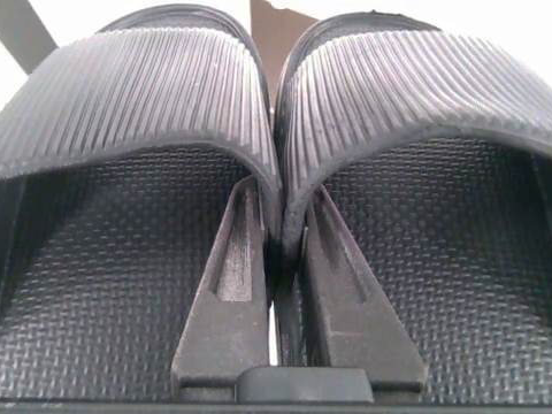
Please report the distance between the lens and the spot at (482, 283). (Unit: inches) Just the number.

4.7

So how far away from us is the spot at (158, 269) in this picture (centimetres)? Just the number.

11.2

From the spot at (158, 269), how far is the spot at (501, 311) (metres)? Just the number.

0.104

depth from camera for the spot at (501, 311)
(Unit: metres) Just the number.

0.116

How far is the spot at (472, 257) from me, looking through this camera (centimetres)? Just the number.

12.1

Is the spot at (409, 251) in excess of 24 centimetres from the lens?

no

